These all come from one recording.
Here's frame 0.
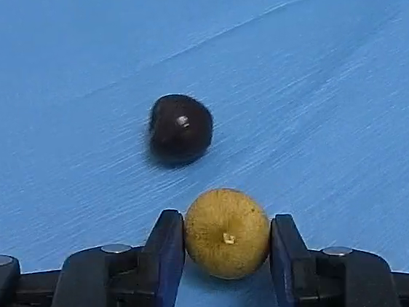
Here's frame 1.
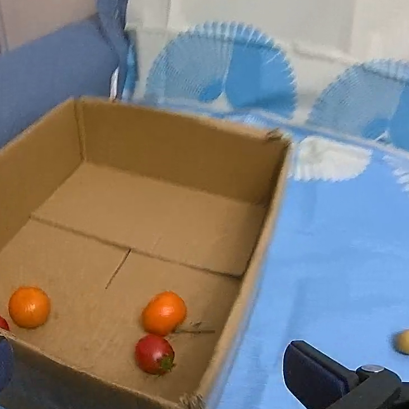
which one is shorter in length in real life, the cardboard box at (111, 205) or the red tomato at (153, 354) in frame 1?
the red tomato
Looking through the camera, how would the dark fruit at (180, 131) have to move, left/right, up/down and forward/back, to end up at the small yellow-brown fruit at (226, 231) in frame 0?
right: 0.016 m; down: 0.021 m; back: 0.056 m
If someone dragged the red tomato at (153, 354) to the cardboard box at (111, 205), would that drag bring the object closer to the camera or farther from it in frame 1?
farther
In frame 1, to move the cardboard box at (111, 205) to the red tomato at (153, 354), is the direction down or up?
down
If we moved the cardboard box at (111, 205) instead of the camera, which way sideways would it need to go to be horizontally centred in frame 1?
right
